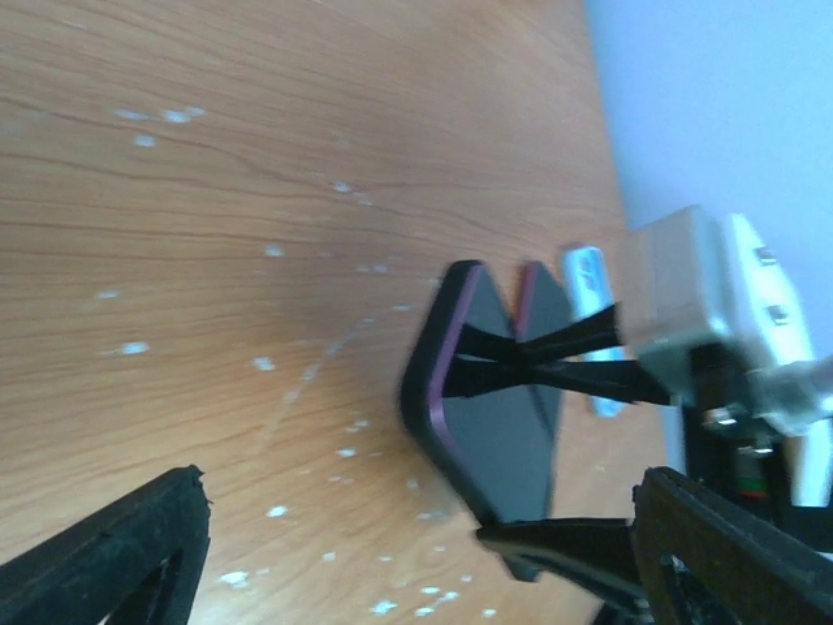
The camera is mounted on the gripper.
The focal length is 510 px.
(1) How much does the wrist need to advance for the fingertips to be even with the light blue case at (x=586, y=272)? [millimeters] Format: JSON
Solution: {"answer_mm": 380}
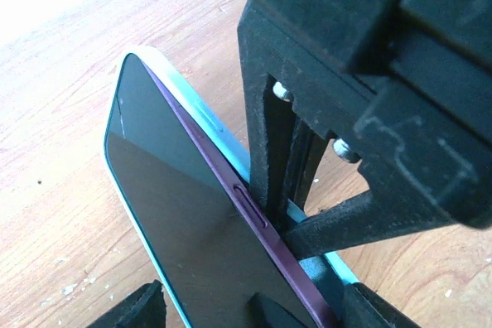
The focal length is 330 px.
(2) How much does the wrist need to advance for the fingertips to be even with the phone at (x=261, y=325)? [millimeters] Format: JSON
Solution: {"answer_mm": 7}
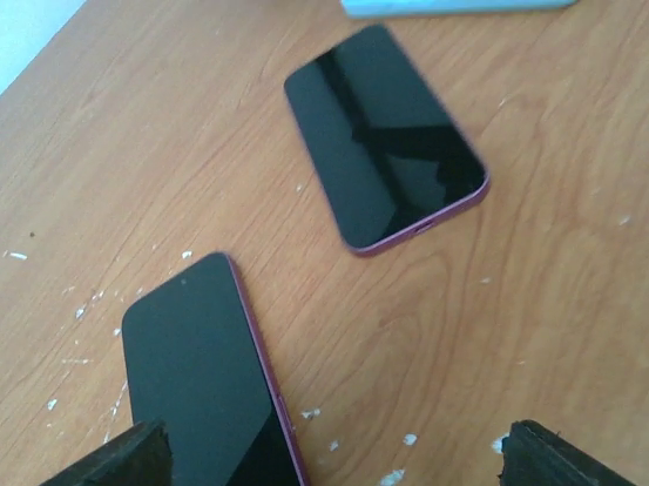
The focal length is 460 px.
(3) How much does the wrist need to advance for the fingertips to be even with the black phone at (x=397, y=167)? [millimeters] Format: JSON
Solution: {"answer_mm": 149}
